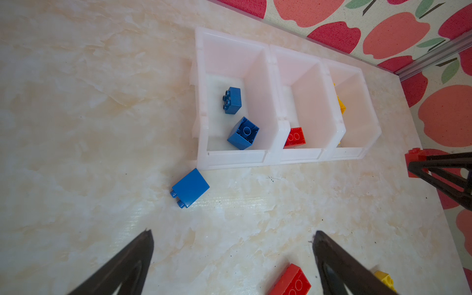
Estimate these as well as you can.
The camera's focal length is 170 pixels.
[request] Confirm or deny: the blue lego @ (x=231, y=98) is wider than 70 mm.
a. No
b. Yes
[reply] a. No
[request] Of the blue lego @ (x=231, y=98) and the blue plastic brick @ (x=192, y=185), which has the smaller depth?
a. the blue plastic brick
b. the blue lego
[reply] a. the blue plastic brick
